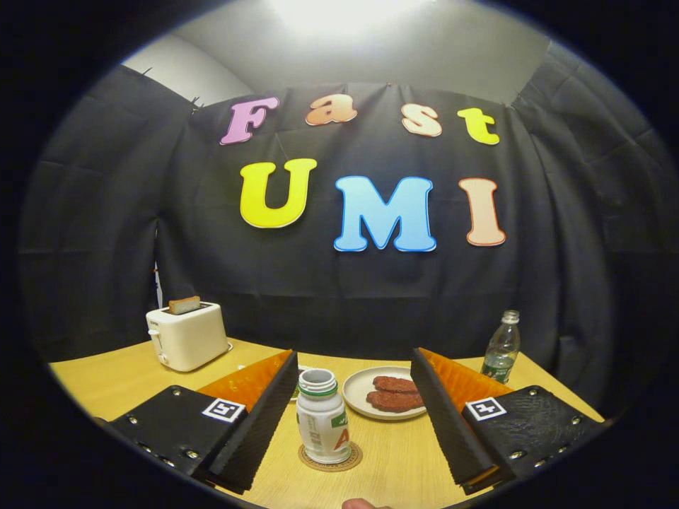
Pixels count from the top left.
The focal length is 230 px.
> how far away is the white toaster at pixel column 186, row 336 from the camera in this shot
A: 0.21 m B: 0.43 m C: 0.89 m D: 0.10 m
B
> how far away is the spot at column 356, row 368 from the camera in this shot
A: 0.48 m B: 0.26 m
A
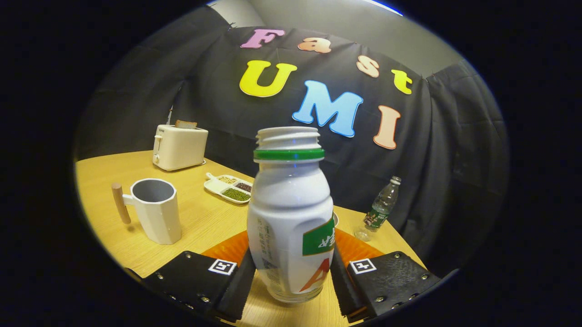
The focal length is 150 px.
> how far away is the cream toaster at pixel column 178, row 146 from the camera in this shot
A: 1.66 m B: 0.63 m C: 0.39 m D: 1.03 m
C
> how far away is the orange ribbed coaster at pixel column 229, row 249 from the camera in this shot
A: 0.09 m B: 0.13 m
A
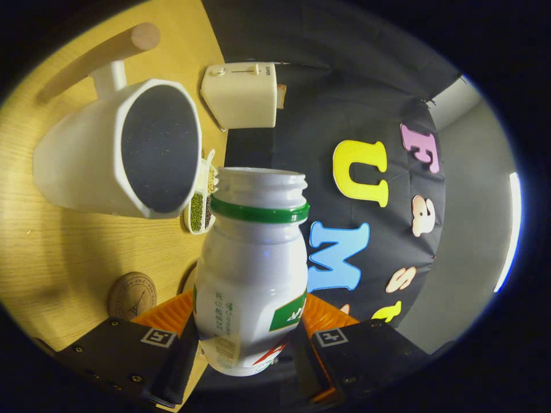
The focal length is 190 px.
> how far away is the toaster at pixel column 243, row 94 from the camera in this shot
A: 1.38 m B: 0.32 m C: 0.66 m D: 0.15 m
B
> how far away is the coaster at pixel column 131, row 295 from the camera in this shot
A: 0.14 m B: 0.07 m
A
